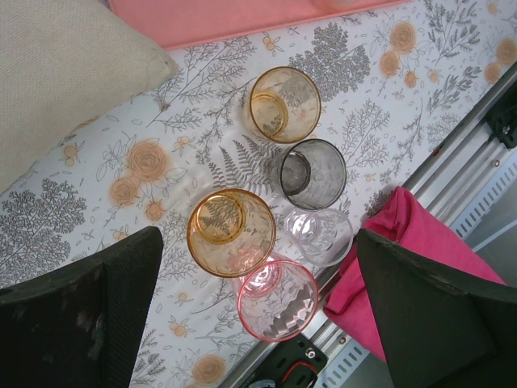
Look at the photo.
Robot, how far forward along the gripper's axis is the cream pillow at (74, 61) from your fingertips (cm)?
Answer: About 14 cm
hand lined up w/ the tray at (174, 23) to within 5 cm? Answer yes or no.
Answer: No
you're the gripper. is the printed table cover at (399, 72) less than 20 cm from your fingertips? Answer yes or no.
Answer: No
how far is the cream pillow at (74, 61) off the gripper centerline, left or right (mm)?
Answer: 136 mm left
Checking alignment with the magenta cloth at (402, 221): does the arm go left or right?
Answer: Right
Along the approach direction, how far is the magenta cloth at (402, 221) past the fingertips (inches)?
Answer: About 6 in
